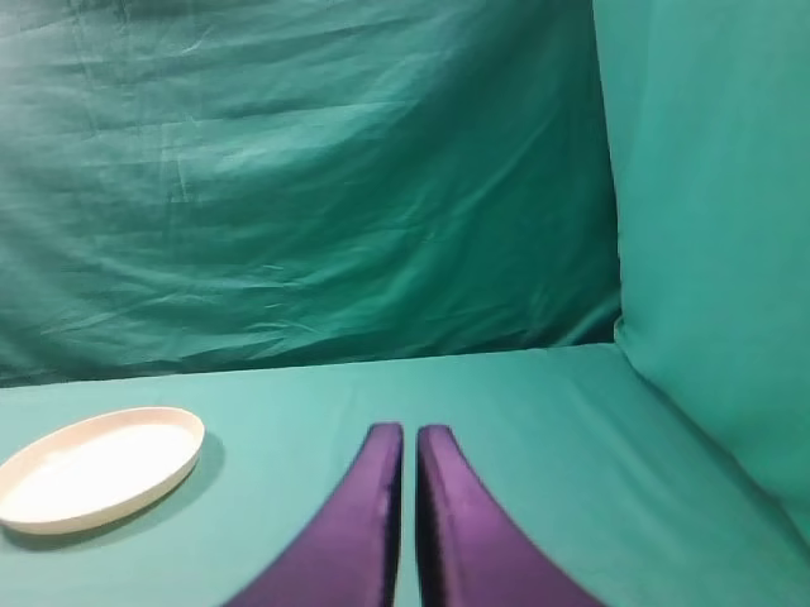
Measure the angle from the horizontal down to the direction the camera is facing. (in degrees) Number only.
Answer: 20
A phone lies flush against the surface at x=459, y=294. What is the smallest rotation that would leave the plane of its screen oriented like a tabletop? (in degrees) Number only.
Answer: 87
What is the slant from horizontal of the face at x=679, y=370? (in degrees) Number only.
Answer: 90
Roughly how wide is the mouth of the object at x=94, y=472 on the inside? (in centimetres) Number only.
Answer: 18
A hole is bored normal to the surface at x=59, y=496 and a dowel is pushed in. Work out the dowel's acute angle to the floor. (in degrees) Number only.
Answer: 89
